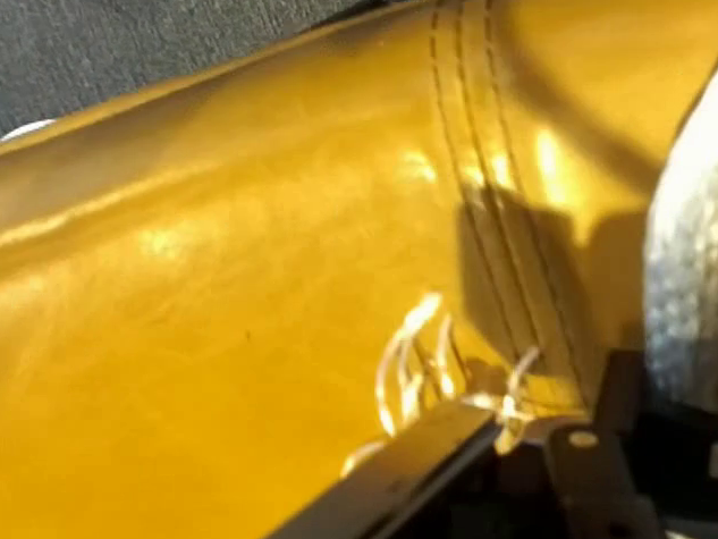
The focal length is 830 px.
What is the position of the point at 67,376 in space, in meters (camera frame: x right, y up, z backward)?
(-0.076, -0.029, -0.234)

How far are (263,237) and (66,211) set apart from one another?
54 millimetres

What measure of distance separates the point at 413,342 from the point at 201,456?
0.07 m

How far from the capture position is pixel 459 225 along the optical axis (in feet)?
0.58

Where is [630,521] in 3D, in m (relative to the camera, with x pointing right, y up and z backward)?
(0.033, -0.030, -0.095)

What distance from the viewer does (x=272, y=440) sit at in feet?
0.72

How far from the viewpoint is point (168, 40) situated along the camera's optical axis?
1148 millimetres

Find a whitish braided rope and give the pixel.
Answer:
[693,263]

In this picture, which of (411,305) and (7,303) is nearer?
(411,305)

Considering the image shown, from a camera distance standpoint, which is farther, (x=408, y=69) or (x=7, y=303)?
(x=7, y=303)

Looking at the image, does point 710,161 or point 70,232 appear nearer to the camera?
point 710,161

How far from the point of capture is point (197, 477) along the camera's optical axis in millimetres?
233

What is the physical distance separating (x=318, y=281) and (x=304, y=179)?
2.4 centimetres

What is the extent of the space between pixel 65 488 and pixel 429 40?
166 millimetres

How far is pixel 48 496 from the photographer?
0.25 m

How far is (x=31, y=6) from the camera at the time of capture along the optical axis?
1.23 metres

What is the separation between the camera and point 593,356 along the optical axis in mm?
172

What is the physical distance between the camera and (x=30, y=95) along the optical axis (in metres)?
1.29
